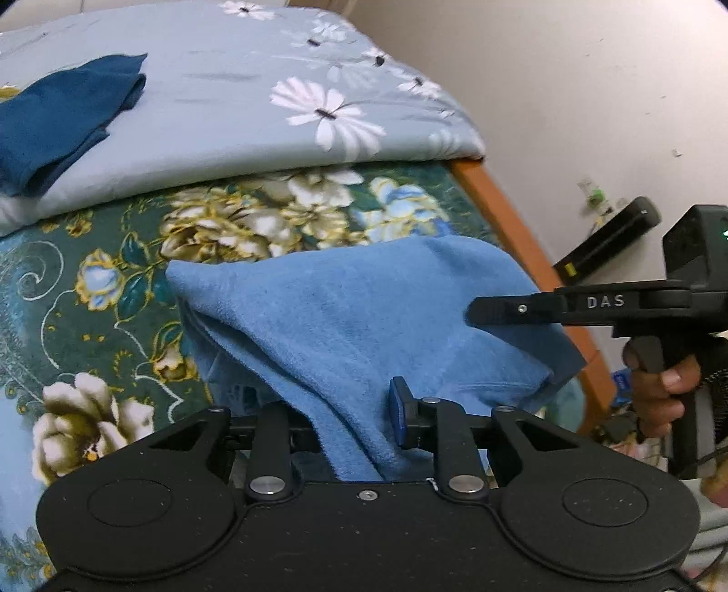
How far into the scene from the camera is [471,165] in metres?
0.779

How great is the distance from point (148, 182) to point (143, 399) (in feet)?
0.957

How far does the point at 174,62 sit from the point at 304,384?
0.754 m

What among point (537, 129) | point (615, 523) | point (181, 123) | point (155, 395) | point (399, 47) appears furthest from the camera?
point (399, 47)

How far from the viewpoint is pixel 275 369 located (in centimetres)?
10.8

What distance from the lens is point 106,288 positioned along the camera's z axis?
0.316 metres

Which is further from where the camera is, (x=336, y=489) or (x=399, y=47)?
(x=399, y=47)

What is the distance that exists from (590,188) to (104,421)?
181.3 centimetres

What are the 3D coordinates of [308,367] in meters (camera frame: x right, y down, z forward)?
(-0.020, 0.021, 0.109)

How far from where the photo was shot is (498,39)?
1398 millimetres

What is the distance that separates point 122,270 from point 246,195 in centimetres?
21.4

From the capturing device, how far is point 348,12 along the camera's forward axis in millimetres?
2266

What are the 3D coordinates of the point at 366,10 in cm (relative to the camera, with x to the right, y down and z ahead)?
(-3.0, -247.9, 208.9)

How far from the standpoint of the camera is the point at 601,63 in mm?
1020

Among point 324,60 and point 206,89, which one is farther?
point 324,60

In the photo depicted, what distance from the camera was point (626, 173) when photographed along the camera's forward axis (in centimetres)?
113.1

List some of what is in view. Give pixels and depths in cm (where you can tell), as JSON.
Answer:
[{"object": "floral bedspread", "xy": [113, 255], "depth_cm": 33.8}, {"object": "light blue garment", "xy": [364, 314]}]

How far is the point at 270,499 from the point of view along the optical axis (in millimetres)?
55
